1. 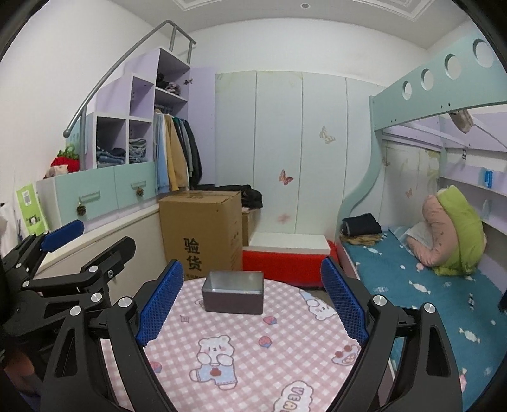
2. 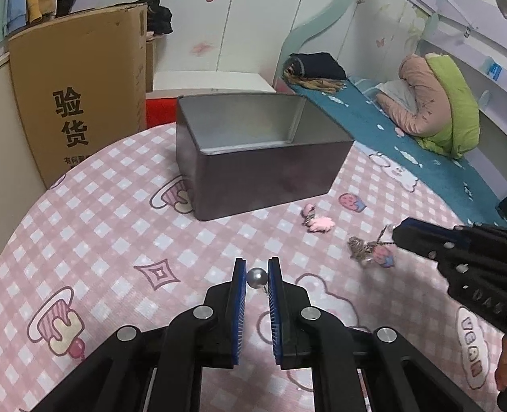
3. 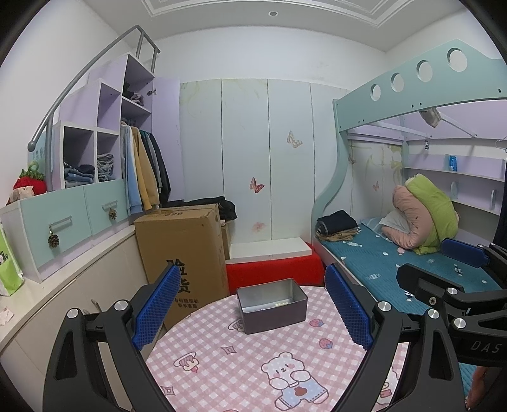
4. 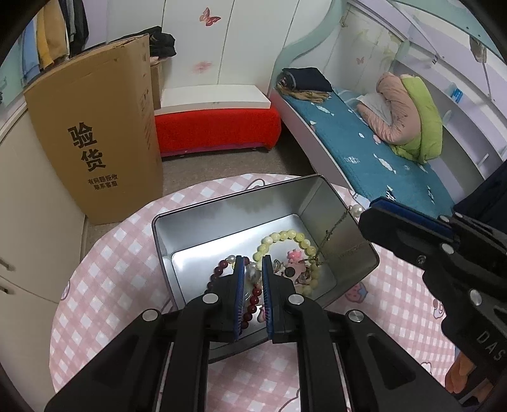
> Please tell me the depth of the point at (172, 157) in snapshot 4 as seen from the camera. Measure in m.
1.20
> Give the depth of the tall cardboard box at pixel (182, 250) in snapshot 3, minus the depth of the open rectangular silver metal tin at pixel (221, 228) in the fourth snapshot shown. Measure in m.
0.80
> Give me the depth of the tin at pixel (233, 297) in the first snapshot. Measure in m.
0.41
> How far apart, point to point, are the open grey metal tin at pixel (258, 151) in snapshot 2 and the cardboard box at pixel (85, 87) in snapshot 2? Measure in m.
0.73
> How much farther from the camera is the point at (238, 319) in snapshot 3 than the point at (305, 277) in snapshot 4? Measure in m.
0.24
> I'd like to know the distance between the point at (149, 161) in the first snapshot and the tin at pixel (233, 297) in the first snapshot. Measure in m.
1.16
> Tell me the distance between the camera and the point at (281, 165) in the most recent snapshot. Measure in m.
1.34
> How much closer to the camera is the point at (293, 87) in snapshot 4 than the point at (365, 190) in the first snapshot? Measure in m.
0.49
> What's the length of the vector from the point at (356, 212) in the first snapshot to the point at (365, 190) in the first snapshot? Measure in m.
0.21
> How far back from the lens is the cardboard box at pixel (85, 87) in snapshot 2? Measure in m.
0.57
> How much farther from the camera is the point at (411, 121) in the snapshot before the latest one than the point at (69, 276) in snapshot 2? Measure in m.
1.31
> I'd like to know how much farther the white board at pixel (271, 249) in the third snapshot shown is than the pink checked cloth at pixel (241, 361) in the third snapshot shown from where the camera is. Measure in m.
1.29
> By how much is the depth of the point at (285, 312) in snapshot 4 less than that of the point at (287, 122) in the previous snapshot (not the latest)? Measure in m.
1.50
